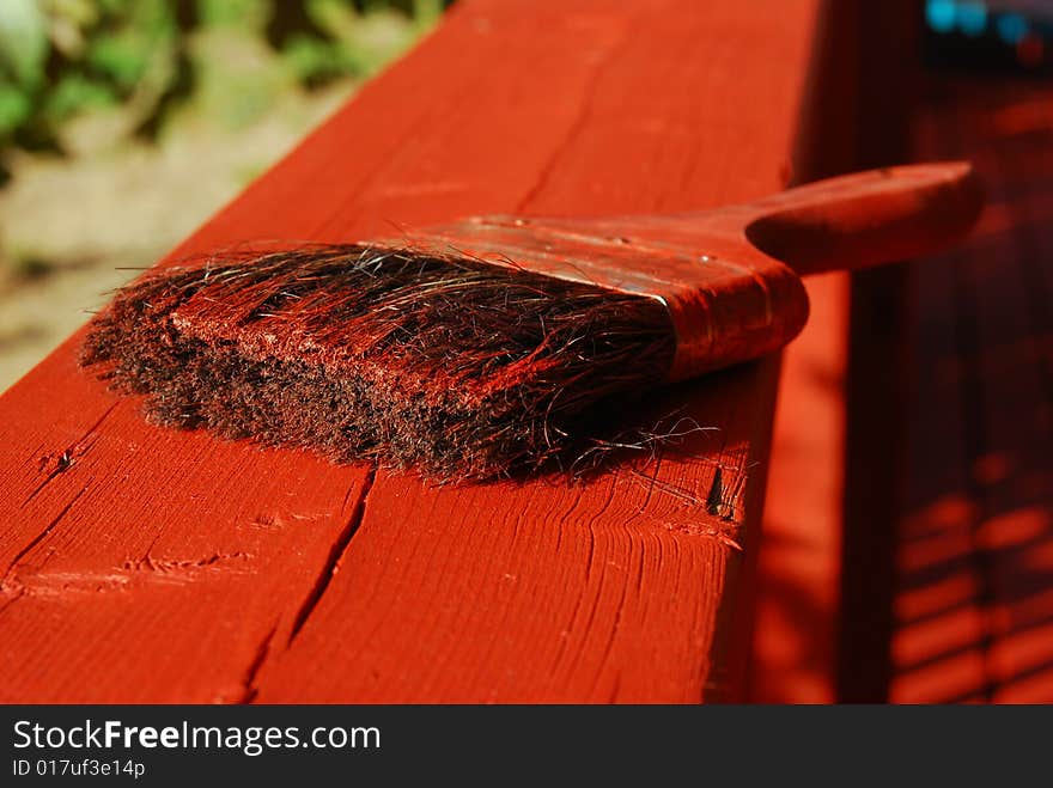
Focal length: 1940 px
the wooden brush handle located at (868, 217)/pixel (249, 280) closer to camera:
Pixel (249, 280).
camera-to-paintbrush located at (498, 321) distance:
0.394 meters.
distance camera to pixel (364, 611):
0.349 meters.
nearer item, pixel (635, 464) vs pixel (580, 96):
Pixel (635, 464).
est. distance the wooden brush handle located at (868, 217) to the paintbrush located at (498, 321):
0.138 meters.
